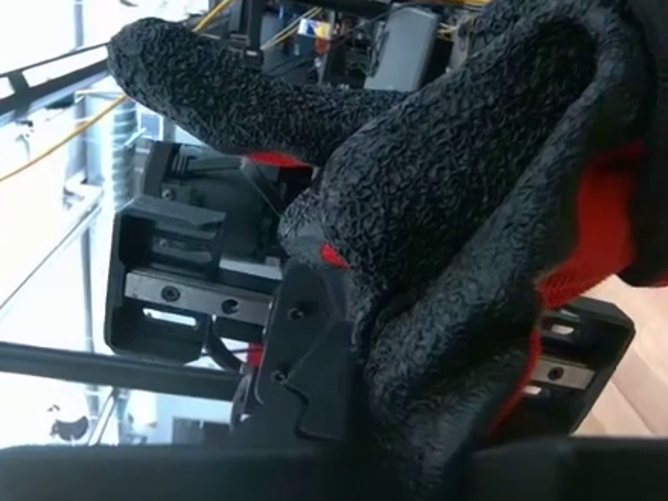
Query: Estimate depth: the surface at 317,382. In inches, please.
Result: Approximately 2.9 inches.
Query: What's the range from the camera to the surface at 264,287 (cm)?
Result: 17.1 centimeters.
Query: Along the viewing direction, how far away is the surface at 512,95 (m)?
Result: The depth is 0.083 meters.
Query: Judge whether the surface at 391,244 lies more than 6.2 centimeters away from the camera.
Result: yes
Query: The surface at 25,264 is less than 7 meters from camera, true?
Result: yes
